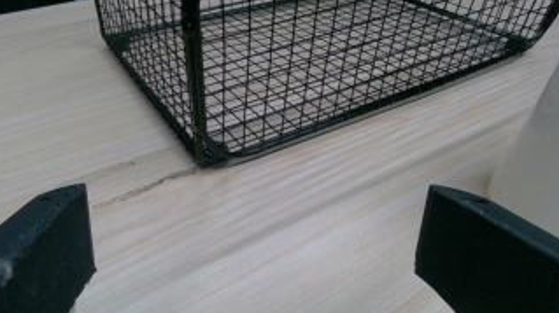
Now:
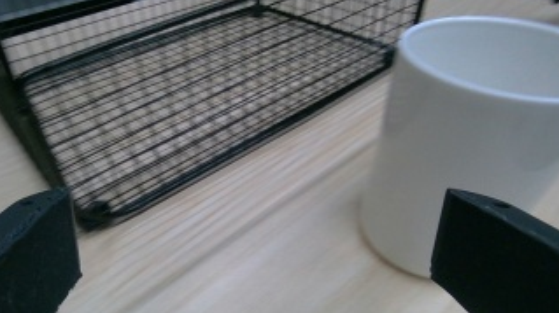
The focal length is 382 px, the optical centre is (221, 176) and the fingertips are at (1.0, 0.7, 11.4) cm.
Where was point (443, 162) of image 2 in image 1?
out of view
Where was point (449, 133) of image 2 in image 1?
out of view
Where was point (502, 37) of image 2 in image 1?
out of view
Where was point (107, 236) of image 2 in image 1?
[223, 175]
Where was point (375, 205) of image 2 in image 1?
[510, 186]
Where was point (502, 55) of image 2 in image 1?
out of view
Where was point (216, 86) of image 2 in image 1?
[327, 53]
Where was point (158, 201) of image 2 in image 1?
[273, 150]
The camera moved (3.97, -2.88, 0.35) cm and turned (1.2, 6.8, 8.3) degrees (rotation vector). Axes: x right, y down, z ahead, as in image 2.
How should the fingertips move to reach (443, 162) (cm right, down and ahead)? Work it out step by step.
In image 1: out of view, so can't triangulate
Estimated depth: about 13.7 cm
Right of the camera = (x - centre x) * depth / focal length = (443 - 221) * 13.7 / 382 = 8.0 cm
Down from the camera = (y - centre y) * depth / focal length = (162 - 176) * 13.7 / 382 = -0.5 cm
Offset = (right, down, depth) - fingertips = (8.0, -0.5, 13.7) - (1.0, 0.7, 11.4) = (7.0, -1.2, 2.3) cm
Would the fingertips close on that exact spot? no
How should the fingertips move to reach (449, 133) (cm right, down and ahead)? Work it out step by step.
In image 1: out of view, so can't triangulate
Estimated depth: about 12.9 cm
Right of the camera = (x - centre x) * depth / focal length = (449 - 221) * 12.9 / 382 = 7.7 cm
Down from the camera = (y - centre y) * depth / focal length = (133 - 176) * 12.9 / 382 = -1.5 cm
Offset = (right, down, depth) - fingertips = (7.7, -1.5, 12.9) - (1.0, 0.7, 11.4) = (6.7, -2.2, 1.5) cm
Would the fingertips close on that exact spot? no
